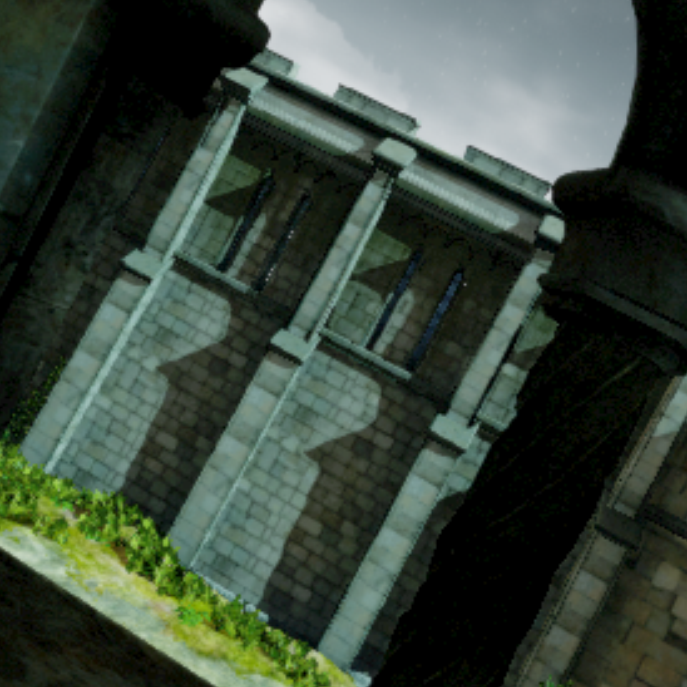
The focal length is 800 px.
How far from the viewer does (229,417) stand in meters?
17.1

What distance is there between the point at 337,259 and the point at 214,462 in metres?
4.90

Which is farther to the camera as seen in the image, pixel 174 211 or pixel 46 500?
pixel 174 211

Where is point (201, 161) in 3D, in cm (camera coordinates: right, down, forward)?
(-312, -398, 1724)

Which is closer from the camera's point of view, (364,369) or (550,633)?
(550,633)

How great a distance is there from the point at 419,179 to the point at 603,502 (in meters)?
7.48

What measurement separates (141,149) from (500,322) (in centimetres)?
1529

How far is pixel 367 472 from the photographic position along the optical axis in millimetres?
16742

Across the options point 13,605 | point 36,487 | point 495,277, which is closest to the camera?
point 13,605

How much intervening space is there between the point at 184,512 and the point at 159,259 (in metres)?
5.39

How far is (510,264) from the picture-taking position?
54.7 ft

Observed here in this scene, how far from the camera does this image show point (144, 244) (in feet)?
56.9

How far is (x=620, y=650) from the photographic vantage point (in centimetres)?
1594

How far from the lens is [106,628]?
161cm

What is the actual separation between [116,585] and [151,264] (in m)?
6.70

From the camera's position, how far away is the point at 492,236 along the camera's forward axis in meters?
16.5

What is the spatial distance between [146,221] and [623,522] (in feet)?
38.6

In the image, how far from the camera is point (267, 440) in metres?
17.0

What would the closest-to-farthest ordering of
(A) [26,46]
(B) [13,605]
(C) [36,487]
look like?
1. (A) [26,46]
2. (B) [13,605]
3. (C) [36,487]

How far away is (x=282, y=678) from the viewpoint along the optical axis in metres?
14.0

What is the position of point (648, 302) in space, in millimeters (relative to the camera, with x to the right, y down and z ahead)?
(435, -61, 1157)

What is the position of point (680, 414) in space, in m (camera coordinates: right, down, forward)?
(6.50, 1.35, 15.76)

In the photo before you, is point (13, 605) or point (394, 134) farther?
point (394, 134)
